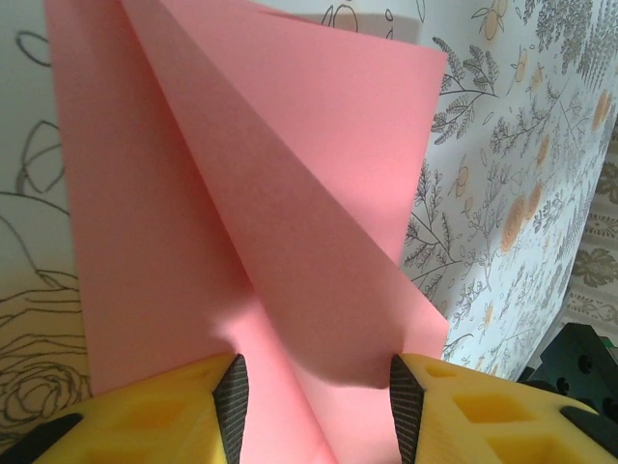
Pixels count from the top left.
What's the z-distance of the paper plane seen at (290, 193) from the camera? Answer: 0.075 metres
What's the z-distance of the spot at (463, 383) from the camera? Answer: 0.072 metres
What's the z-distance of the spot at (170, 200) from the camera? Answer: 0.071 metres
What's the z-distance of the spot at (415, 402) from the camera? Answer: 0.073 metres
